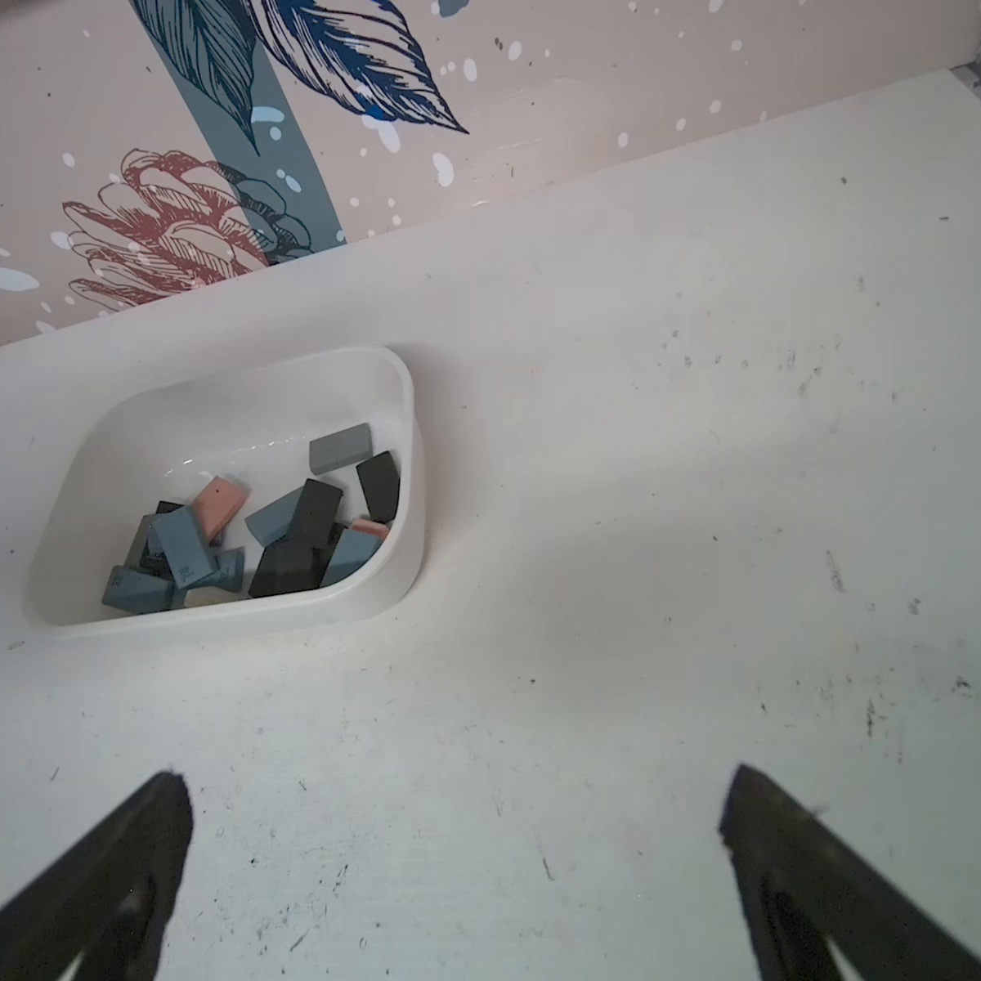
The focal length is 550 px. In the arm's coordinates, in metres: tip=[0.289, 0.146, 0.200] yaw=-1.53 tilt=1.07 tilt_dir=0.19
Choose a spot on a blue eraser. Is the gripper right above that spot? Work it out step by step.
Blue eraser: at (267, 522)
Where the gripper would land: (560, 850)
Gap right in the image ~ -0.171 m
Gap up in the image ~ 0.169 m
Image right, in the arm's axes = (cos(yaw), sin(yaw)) = (cos(-1.53), sin(-1.53)) = (0.041, -0.999)
Image up, in the arm's axes = (-sin(yaw), cos(yaw)) = (0.999, 0.041)
Move = gap right * image right + gap up * image up = -0.171 * (0.041, -0.999) + 0.169 * (0.999, 0.041) = (0.162, 0.178) m
Target = tip + move = (0.289, 0.146) + (0.162, 0.178) = (0.451, 0.324) m
Distance to move = sqrt(0.162**2 + 0.178**2) = 0.241 m
Lined up (within 0.02 m)? 0.241 >= 0.02, so no
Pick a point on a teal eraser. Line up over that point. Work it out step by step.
Teal eraser: at (136, 594)
Where the gripper would land: (560, 850)
Gap right in the image ~ -0.263 m
Gap up in the image ~ 0.133 m
Image right, in the arm's axes = (cos(yaw), sin(yaw)) = (cos(-1.53), sin(-1.53)) = (0.041, -0.999)
Image up, in the arm's axes = (-sin(yaw), cos(yaw)) = (0.999, 0.041)
Move = gap right * image right + gap up * image up = -0.263 * (0.041, -0.999) + 0.133 * (0.999, 0.041) = (0.122, 0.268) m
Target = tip + move = (0.289, 0.146) + (0.122, 0.268) = (0.411, 0.414) m
Distance to move = sqrt(0.122**2 + 0.268**2) = 0.294 m
Lined up before moving (within 0.02 m)? 0.294 >= 0.02, so no
